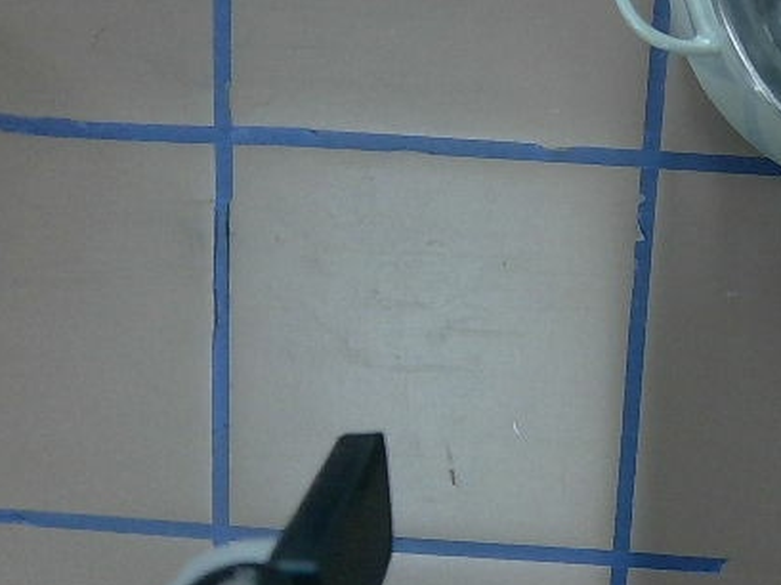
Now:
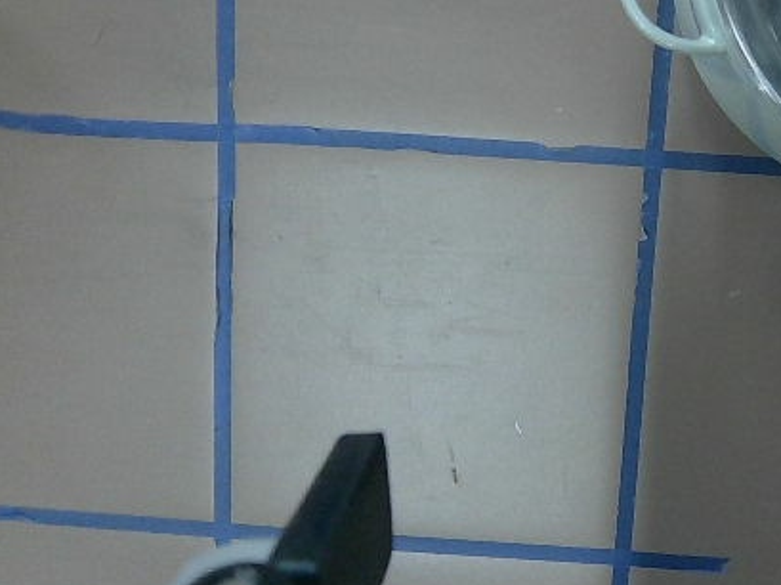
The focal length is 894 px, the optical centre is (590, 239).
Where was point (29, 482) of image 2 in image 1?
[28, 485]
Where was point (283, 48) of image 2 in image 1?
[280, 50]
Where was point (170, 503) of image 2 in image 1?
[169, 505]
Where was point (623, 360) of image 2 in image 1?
[621, 360]
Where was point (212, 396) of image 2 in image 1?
[210, 398]
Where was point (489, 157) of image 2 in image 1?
[486, 158]
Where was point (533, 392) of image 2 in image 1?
[531, 393]
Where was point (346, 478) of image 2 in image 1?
on the gripper
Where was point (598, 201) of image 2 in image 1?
[595, 202]
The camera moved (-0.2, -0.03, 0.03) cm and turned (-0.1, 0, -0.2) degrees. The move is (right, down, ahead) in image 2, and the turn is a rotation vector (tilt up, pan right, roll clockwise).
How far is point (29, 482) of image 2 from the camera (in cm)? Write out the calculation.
In image 1: (28, 485)
Lens distortion: small
Corrected for the turn = (28, 485) rotated by (0.1, 0, 0.2) degrees = (27, 481)
Disparity in x = 27 - 29 = -2 px, too small to triangulate
Depth ~ 52.8 cm
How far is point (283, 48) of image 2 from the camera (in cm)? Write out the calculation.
In image 1: (280, 50)
Lens distortion: small
Corrected for the turn = (280, 50) rotated by (0.1, 0, 0.2) degrees = (281, 47)
Disparity in x = 281 - 283 = -2 px, too small to triangulate
Depth ~ 49.0 cm
